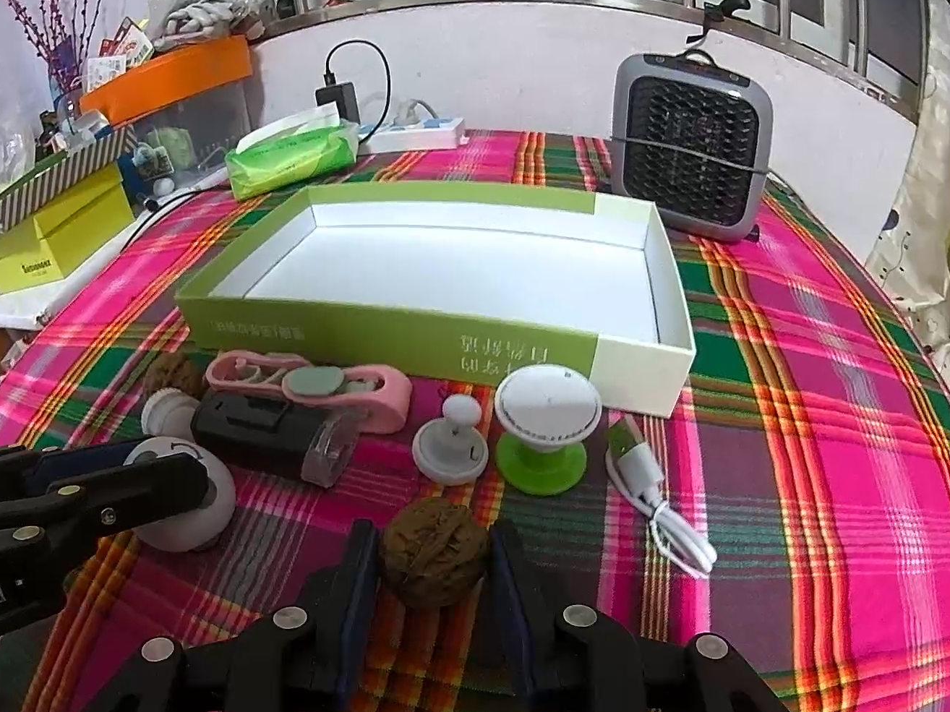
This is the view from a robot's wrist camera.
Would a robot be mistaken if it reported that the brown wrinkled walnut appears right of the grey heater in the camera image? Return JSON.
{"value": "yes"}
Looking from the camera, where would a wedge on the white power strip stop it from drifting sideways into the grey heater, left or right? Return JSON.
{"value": "right"}
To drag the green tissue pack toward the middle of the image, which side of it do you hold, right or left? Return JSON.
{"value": "right"}
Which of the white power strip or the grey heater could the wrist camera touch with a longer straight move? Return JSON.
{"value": "the white power strip"}
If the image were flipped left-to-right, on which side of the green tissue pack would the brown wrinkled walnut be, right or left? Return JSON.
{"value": "left"}
